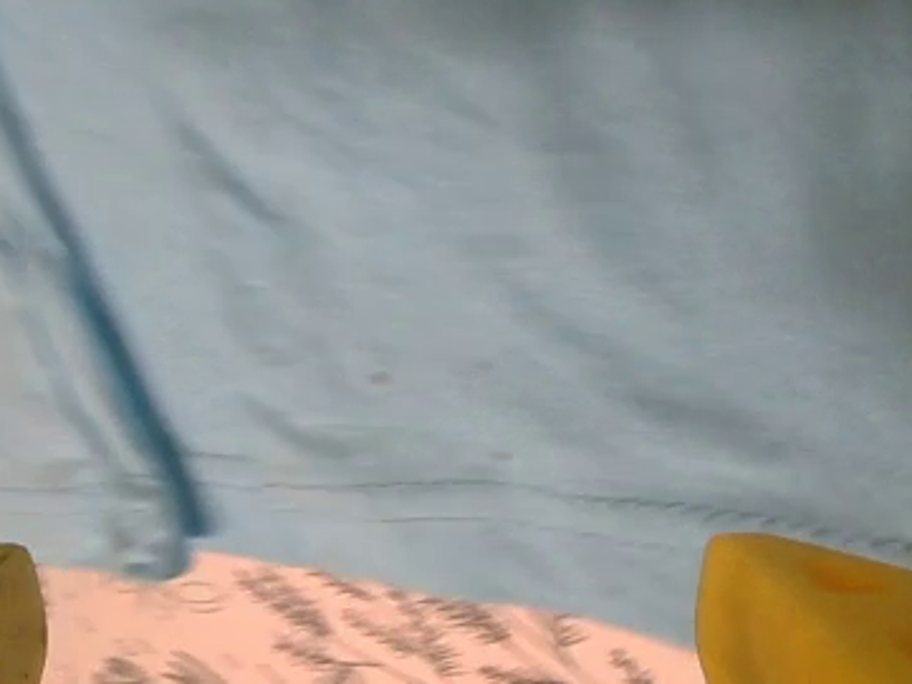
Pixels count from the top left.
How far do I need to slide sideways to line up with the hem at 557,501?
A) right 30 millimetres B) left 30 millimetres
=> A
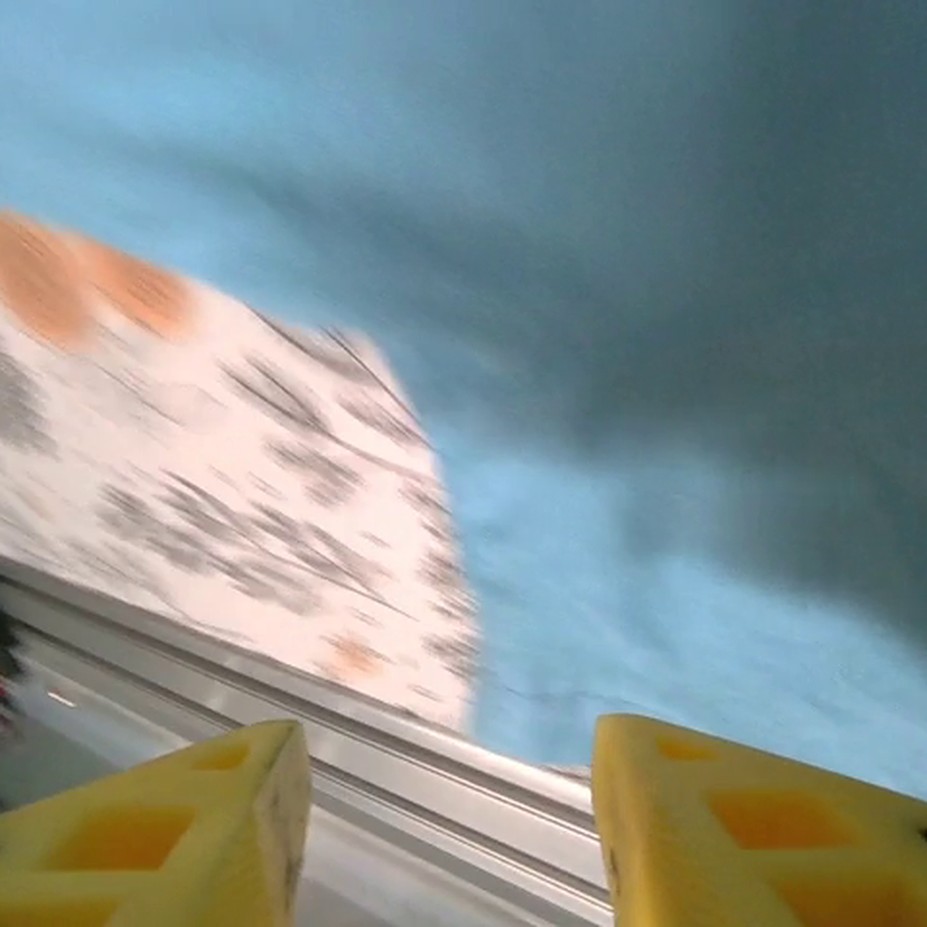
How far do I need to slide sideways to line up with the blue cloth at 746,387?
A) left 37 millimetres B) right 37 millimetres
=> B
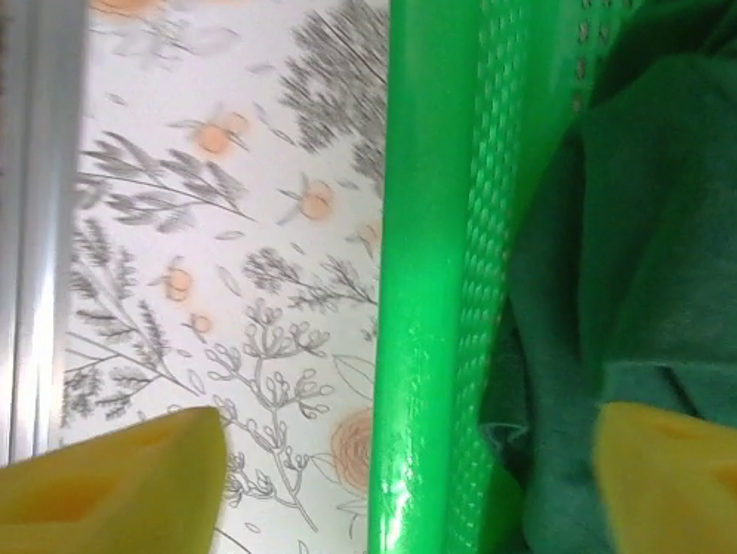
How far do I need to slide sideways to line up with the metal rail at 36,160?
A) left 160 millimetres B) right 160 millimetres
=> A
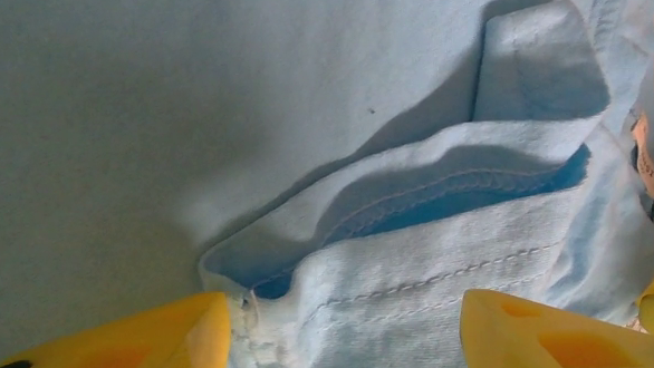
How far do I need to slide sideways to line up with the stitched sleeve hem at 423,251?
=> right 20 millimetres
